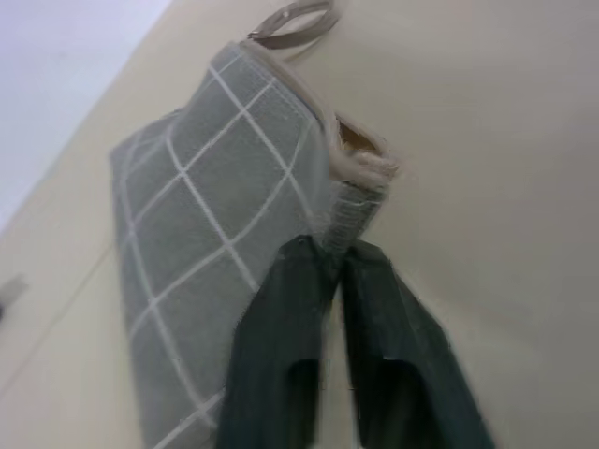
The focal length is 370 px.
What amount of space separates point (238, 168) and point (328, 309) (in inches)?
3.19

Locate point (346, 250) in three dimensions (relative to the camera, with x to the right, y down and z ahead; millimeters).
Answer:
(10, 6, 81)

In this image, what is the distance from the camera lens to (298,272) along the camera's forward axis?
0.073 meters

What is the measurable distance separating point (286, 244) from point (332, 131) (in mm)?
32

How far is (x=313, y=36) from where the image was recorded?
249mm

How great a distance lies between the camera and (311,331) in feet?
0.204

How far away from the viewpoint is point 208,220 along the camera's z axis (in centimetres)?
14.2

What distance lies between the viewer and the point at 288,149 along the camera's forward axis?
0.118 m

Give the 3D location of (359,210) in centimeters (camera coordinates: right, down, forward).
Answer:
(1.3, -0.3, 7.6)

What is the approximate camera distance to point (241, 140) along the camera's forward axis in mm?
140

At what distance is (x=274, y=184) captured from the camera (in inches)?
4.66

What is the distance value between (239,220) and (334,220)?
5.6cm

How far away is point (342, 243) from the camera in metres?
0.081

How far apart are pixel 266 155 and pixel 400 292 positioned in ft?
0.246

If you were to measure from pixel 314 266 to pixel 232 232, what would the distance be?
0.196ft

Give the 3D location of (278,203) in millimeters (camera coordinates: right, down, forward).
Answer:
(-6, -6, 115)

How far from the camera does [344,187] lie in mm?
75
